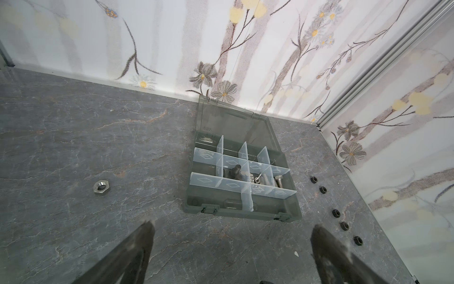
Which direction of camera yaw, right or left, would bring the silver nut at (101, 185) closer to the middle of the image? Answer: left
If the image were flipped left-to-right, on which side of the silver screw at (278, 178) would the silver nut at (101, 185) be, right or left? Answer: right
